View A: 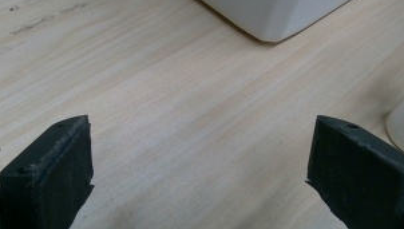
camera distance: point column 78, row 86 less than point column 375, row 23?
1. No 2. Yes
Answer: 2
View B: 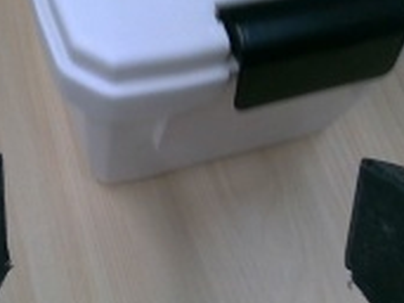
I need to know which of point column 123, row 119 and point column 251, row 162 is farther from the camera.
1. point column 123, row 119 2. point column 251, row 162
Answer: 2
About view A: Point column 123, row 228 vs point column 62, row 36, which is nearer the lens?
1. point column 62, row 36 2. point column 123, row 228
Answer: 2
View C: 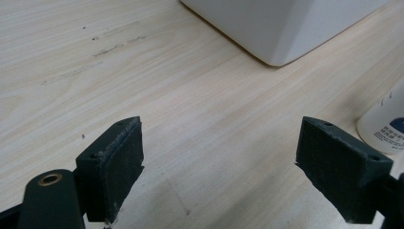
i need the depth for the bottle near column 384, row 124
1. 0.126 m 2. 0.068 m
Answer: 1
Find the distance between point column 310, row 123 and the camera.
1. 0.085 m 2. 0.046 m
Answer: 1
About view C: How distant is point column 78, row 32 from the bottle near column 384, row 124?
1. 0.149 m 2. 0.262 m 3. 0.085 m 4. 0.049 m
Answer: 2
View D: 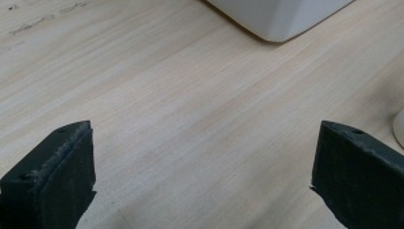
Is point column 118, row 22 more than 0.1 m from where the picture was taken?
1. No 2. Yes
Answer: 2
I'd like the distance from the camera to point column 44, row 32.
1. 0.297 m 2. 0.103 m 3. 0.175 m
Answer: 3
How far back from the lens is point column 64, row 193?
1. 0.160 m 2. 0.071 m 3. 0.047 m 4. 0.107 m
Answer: 2
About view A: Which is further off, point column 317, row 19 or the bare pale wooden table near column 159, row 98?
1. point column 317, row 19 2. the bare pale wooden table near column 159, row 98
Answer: 1
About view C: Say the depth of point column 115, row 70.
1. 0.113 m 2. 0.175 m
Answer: 2
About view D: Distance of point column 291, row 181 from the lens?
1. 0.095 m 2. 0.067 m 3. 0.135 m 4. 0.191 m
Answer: 3
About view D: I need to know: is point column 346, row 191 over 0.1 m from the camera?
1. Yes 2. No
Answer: 2
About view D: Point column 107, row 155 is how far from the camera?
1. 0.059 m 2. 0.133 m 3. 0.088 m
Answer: 2
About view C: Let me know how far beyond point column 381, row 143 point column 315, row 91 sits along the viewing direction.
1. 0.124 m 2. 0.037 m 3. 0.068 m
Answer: 2
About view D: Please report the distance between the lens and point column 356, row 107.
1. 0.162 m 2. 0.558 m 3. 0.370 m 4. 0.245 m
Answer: 1
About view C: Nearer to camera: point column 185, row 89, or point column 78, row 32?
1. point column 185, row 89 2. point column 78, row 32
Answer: 1
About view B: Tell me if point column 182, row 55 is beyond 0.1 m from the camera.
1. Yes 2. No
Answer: 1
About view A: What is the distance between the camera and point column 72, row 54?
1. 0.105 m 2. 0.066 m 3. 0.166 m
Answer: 3
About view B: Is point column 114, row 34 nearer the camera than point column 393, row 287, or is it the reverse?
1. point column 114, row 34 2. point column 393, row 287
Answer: 2
